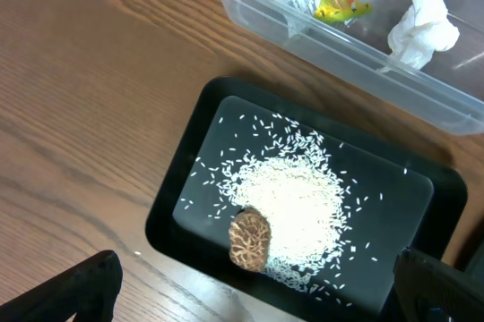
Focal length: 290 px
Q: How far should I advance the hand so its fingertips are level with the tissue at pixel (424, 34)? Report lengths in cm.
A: Approximately 23.4 cm
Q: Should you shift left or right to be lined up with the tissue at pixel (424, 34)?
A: Right
